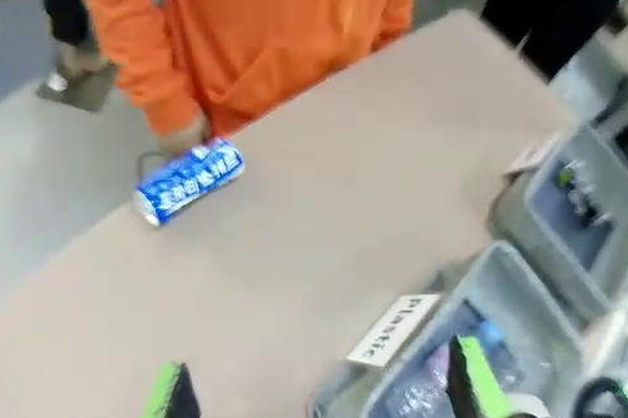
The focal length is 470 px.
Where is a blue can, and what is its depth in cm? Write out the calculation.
Pixel: (210, 166)
Opposite edges: (174, 159), (199, 197)
Size in the image = sqrt((199 - 174)**2 + (197 - 159)**2) = 45 px
True size ~ 5.3 cm
Distance from the camera = focal length * true size / size in the image = 470 * 5.3 / 45 = 55.4 cm
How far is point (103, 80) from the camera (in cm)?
157.9
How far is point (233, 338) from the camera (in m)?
0.498
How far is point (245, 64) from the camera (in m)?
0.622
